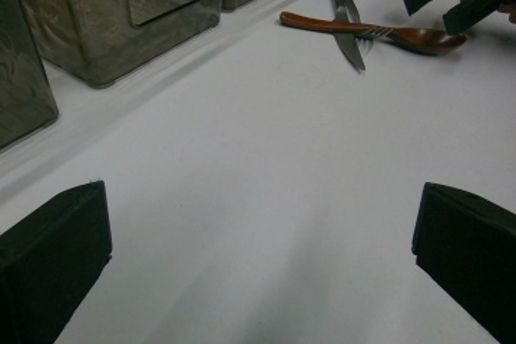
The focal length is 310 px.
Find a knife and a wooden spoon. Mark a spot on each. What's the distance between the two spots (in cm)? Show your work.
Knife: pixel (346, 39), depth ≈ 30.2 cm
Wooden spoon: pixel (422, 40), depth ≈ 30.0 cm
Gap across the image ≈ 7.4 cm
Depth gap = 30.2 - 30.0 = 0.2 cm
Total distance = √(gap across the image² + depth gap²) = √(7.4² + 0.2²) = 7.4 cm
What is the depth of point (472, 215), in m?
0.068
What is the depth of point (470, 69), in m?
0.297
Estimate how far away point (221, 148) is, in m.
0.191
